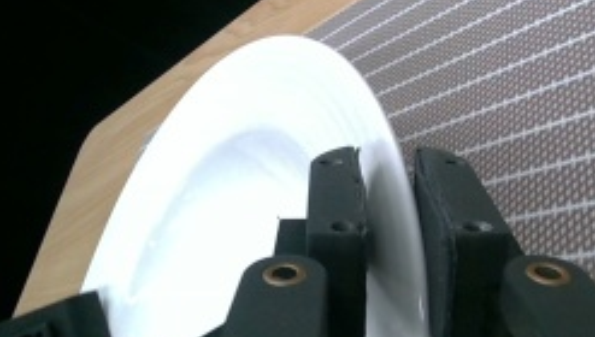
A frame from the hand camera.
Locate a plate with one point.

(256, 188)

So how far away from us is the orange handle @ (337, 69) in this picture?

not in view

